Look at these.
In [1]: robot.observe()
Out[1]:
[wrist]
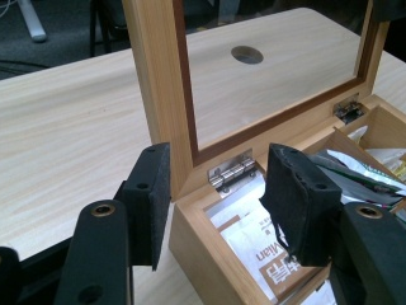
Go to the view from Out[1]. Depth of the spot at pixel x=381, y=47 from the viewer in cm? 24.4 cm
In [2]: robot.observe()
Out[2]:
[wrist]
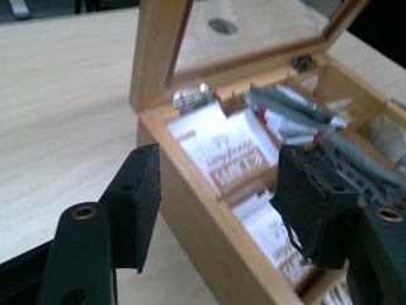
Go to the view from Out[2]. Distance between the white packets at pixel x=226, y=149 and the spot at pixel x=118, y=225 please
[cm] 13.2 cm
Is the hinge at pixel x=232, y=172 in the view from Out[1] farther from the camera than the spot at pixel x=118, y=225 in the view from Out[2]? Yes
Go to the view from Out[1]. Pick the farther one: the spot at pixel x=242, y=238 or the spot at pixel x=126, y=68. The spot at pixel x=126, y=68
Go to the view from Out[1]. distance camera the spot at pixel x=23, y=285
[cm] 6.3 cm
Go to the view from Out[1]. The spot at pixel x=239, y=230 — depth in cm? 16.8 cm
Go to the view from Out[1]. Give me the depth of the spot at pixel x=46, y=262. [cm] 6.6 cm
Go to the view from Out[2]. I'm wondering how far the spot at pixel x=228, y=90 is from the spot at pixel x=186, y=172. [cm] 9.0 cm
